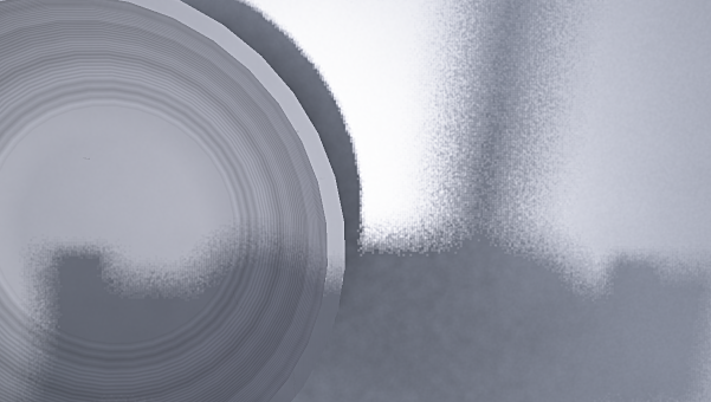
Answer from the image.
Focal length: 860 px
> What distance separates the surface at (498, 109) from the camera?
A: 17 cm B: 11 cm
A: 17 cm
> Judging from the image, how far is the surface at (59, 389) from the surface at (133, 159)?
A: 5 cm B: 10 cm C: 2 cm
A: 5 cm
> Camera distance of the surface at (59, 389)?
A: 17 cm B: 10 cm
A: 17 cm
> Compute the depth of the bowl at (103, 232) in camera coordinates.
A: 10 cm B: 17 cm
B: 17 cm
